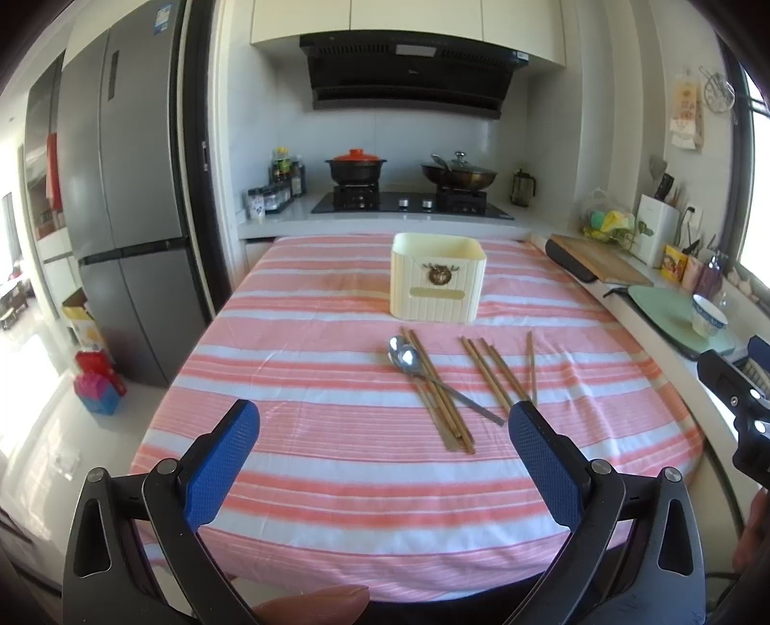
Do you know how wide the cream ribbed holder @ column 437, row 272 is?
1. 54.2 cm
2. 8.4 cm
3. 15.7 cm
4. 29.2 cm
3
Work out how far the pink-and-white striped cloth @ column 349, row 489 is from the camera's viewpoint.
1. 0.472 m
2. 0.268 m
2
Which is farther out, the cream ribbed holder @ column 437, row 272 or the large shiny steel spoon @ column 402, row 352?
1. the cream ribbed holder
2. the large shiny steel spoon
1
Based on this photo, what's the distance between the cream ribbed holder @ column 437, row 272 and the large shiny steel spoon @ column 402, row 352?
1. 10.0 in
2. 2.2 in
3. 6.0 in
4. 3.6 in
3
